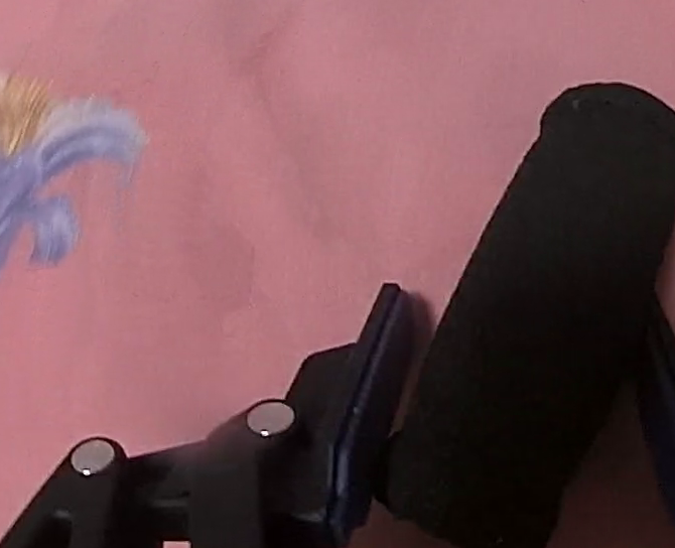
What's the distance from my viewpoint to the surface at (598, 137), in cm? 9.6 cm
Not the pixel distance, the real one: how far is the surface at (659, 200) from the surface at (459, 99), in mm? 54 mm
